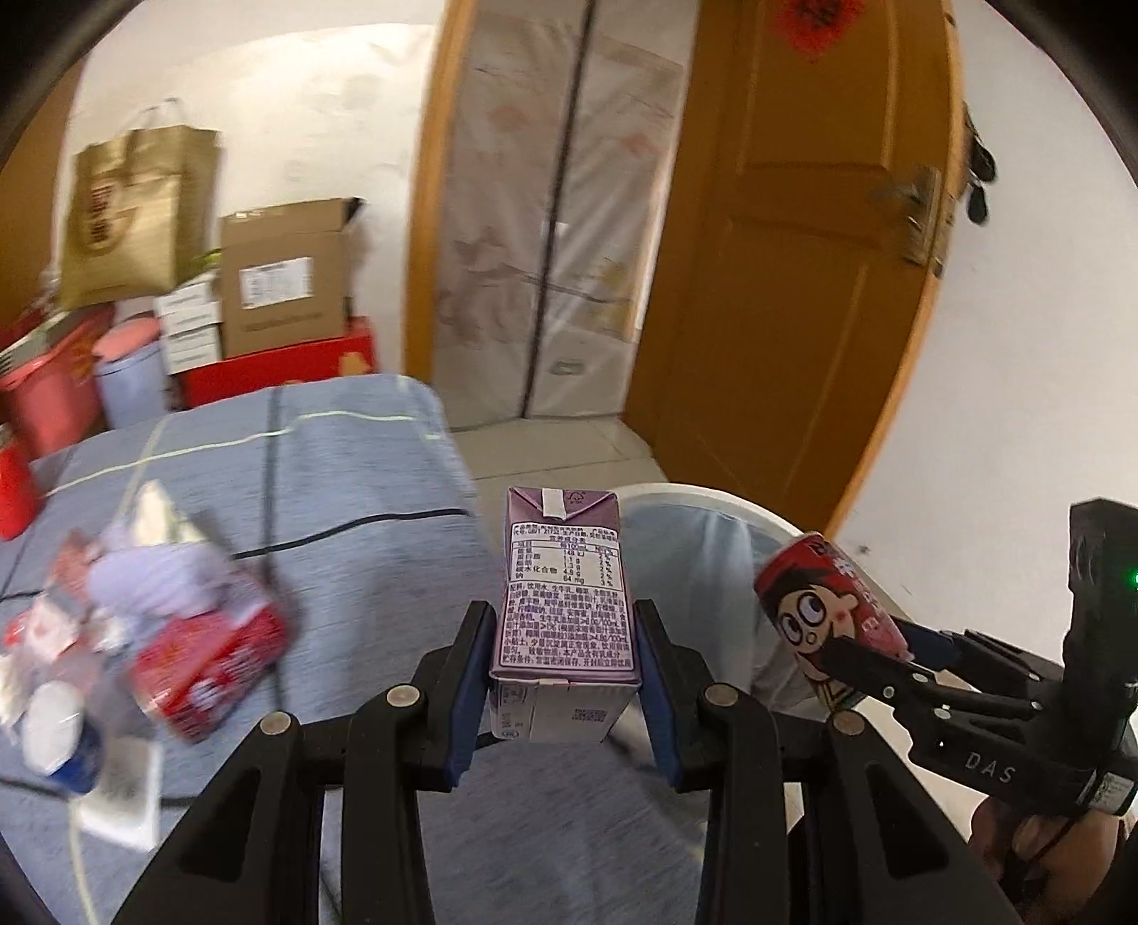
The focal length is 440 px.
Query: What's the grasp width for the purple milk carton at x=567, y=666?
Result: 3.3 cm
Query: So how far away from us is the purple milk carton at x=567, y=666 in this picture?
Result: 9.9 cm
